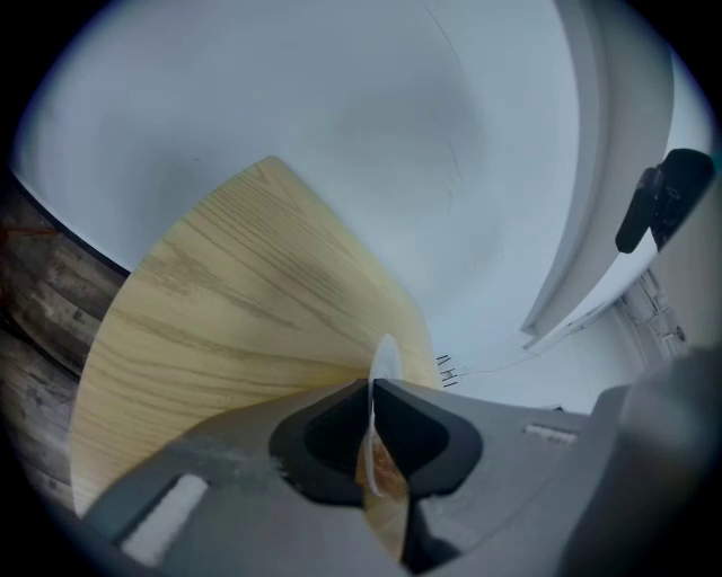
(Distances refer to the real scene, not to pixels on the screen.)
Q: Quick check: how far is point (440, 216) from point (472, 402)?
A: 14.4 inches
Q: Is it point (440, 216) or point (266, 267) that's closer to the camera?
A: point (266, 267)
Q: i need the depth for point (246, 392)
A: 3.2 inches
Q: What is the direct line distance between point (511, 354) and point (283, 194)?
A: 100.8 inches
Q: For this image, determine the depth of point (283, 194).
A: 7.7 inches
